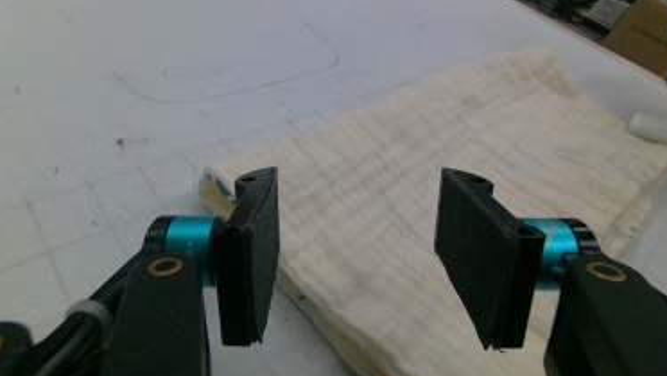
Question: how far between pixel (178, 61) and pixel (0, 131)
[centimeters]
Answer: 9.4 cm

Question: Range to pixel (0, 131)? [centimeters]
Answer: 15.5 cm

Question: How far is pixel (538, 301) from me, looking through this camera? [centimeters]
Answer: 16.6 cm

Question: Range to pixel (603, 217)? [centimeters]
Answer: 21.8 cm

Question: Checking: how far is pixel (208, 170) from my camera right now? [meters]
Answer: 0.156 m

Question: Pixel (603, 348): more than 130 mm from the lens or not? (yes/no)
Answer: No

